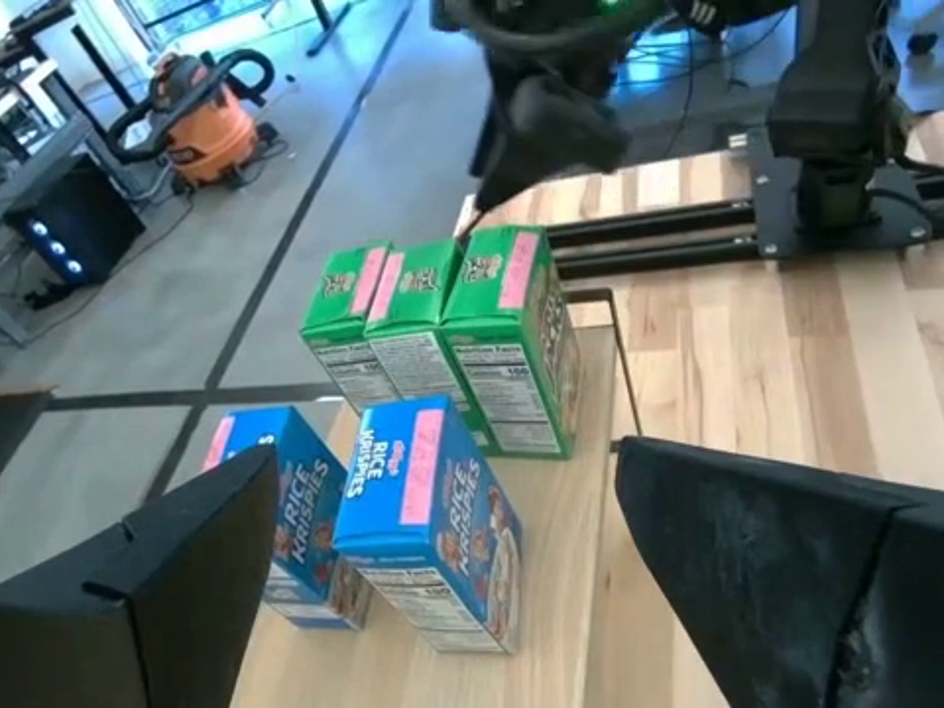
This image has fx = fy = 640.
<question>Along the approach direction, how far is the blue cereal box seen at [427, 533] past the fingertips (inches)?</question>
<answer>Around 4.4 inches.</answer>
